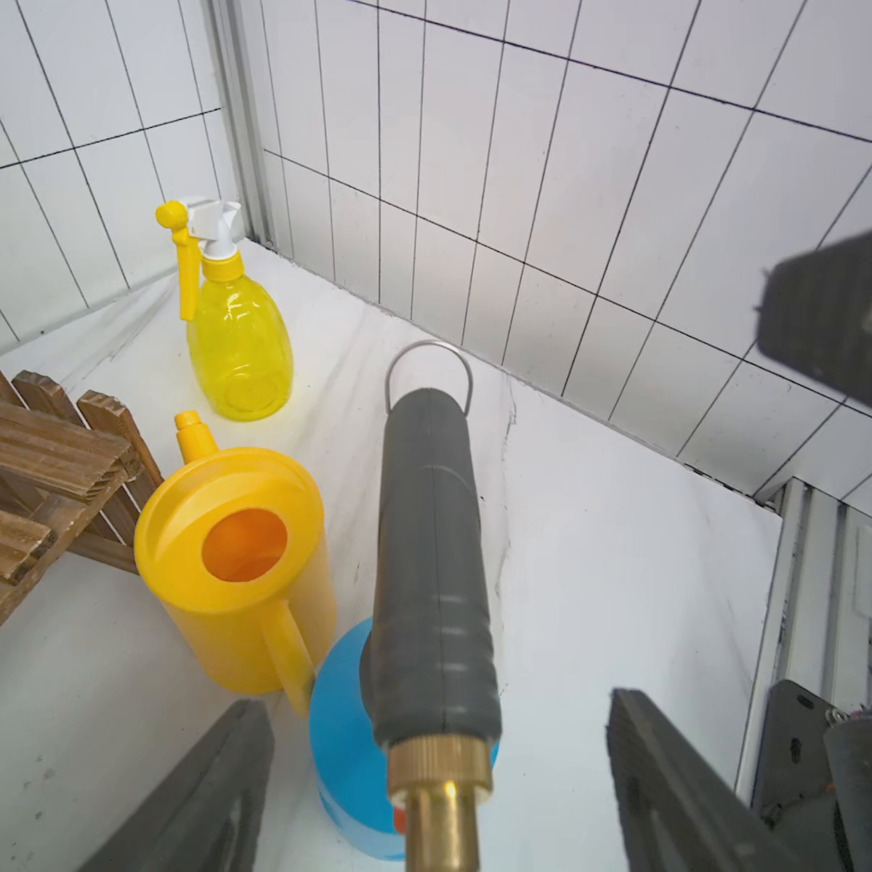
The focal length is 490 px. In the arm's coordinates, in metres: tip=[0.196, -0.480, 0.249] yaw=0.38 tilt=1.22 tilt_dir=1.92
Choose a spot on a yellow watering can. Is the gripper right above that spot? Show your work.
Yellow watering can: at (232, 537)
Going straight down, the gripper lands at: (381, 851)
Error right in the picture ≈ -0.085 m
Error up in the picture ≈ 0.110 m
Picture right, in the arm's axes = (cos(yaw), sin(yaw)) = (cos(0.38), sin(0.38)) = (0.929, 0.371)
Picture up, in the arm's axes = (-sin(yaw), cos(yaw)) = (-0.371, 0.929)
Move = error right · picture right + error up · picture up = -0.085 · (0.929, 0.371) + 0.110 · (-0.371, 0.929) = (-0.120, 0.071) m
New position = tip + move = (0.196, -0.480) + (-0.120, 0.071) = (0.076, -0.409) m
Distance to move = √((-0.120)² + 0.071²) = 0.139 m
Lined up (within 0.02 m)? 0.139 ≥ 0.02, so no
